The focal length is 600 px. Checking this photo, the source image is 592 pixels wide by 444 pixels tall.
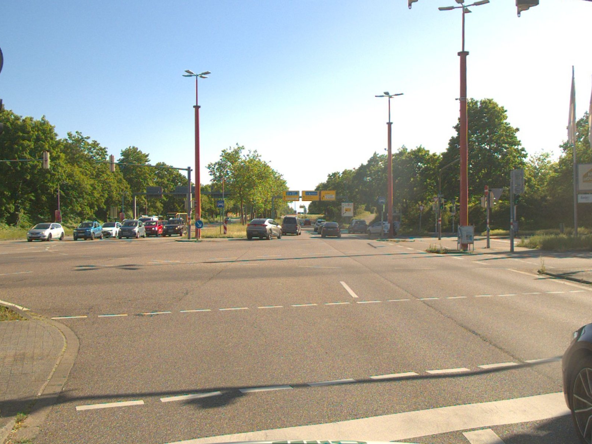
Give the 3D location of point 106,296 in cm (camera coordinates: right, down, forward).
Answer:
(-388, 145, 1216)

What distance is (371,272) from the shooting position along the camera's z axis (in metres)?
17.8

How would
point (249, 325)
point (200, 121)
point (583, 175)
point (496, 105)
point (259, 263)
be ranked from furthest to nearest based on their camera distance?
point (496, 105) → point (200, 121) → point (583, 175) → point (259, 263) → point (249, 325)

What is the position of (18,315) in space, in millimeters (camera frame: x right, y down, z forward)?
(-4448, 1428, 9519)

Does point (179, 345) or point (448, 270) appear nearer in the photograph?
point (179, 345)

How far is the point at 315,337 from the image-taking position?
8212 mm

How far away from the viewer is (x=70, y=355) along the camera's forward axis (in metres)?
6.88

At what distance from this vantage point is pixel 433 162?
7525cm

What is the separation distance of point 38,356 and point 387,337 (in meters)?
4.41

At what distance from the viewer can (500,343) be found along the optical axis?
7.82 metres

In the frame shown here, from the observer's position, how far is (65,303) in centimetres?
1118

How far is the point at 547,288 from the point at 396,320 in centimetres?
633

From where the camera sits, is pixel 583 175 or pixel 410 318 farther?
pixel 583 175

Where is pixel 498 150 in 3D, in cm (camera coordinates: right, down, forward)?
(2148, -724, 6374)

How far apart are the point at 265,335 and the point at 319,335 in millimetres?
744

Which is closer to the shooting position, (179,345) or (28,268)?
(179,345)

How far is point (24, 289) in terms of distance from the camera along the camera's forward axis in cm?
1312

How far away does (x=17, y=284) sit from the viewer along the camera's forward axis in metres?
14.3

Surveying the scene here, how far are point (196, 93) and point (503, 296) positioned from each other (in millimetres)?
38645

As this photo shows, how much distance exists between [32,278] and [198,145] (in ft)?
108

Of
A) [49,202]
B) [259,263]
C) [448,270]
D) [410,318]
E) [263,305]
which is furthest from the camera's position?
[49,202]

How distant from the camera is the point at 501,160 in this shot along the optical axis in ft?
208

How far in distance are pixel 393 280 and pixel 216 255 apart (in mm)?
11356
